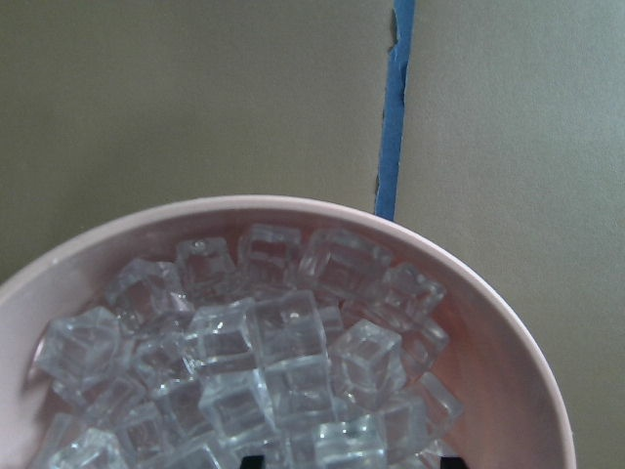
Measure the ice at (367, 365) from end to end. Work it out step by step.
Real size ≈ 3.5 cm
Edge pixels: (362, 321), (373, 410)
Size in pixels = √((373 - 362)² + (410 - 321)²) = 90 px
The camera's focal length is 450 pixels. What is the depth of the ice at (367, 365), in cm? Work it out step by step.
Distance = focal length · real size / size in pixels = 450 · 3.5 / 90 = 17.5 cm
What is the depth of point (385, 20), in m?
0.21
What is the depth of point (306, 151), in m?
0.22
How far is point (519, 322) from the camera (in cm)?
13.1
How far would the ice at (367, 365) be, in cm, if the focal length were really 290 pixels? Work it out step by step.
Distance = focal length · real size / size in pixels = 290 · 3.5 / 90 = 11.3 cm
